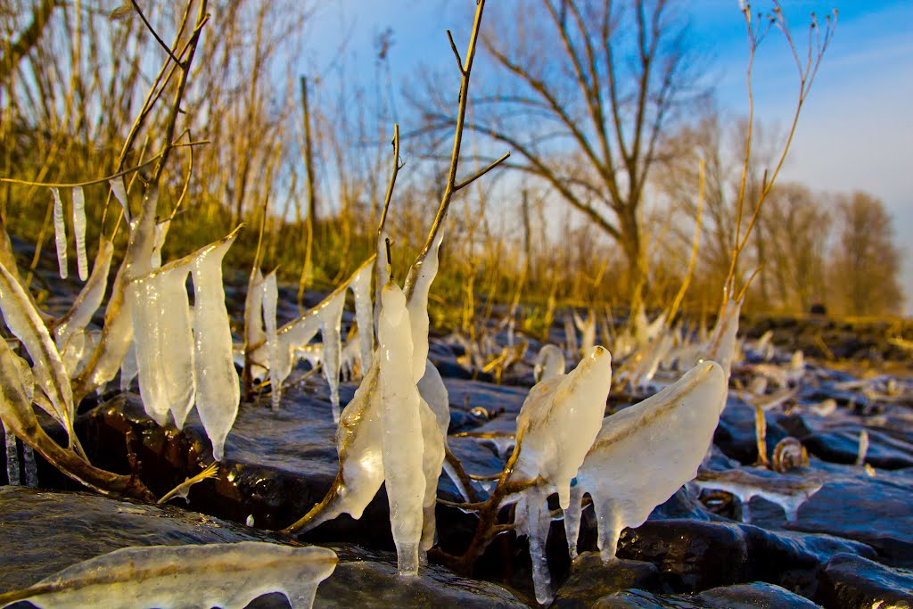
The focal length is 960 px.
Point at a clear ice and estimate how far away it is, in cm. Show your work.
Location: (213, 349)
Edges: (209, 246), (220, 460)
Size in the image = √((220 - 209)² + (460 - 246)²) = 214 px
Actual size ≈ 16.0 cm
Distance from the camera = focal length × actual size / size in the image = 960 × 16.0 / 214 = 71.8 cm
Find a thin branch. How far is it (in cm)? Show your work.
Location: (481, 173)
Edges: (454, 191), (509, 153)
Size in the image = √((509 - 454)² + (191 - 153)²) = 67 px
Actual size ≈ 4.2 cm
Distance from the camera = focal length × actual size / size in the image = 960 × 4.2 / 67 = 60.2 cm
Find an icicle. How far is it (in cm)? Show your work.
Location: (400, 426)
Edges: (391, 283), (414, 574)
Size in the image = √((414 - 391)² + (574 - 283)²) = 292 px
Actual size ≈ 18.3 cm
Distance from the camera = focal length × actual size / size in the image = 960 × 18.3 / 292 = 60.2 cm
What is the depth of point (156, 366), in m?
0.729
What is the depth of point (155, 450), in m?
0.875
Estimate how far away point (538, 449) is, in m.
0.662
